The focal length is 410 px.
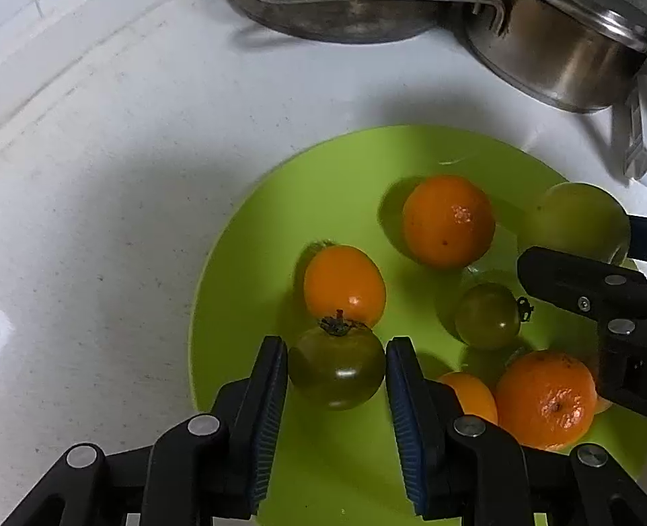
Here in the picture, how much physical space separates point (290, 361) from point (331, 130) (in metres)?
0.152

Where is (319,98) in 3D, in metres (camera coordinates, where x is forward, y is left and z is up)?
(0.241, 0.003, 0.101)

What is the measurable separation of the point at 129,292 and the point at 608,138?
335 mm

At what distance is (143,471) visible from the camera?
70 mm

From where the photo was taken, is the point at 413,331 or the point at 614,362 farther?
the point at 413,331

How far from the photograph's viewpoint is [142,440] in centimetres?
14.9

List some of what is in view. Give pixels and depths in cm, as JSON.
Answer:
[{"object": "white counter", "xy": [37, 224], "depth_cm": 18.9}, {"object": "lime green plate", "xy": [239, 325], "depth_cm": 15.8}, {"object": "small dark green tomato", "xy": [337, 368], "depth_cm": 11.3}]

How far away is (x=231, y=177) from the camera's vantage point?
0.210m

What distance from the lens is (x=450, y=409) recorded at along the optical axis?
8.7cm

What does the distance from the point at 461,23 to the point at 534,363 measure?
0.293m

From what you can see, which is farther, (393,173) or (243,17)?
(243,17)

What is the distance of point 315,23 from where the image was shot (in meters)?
0.254

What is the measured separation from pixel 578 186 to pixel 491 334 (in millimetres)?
68

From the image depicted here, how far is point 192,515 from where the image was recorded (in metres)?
0.056

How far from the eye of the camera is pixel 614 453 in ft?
0.454

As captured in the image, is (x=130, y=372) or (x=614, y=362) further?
(x=130, y=372)

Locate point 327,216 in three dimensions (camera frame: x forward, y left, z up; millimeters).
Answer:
(189, -2, 21)

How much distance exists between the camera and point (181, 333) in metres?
0.171
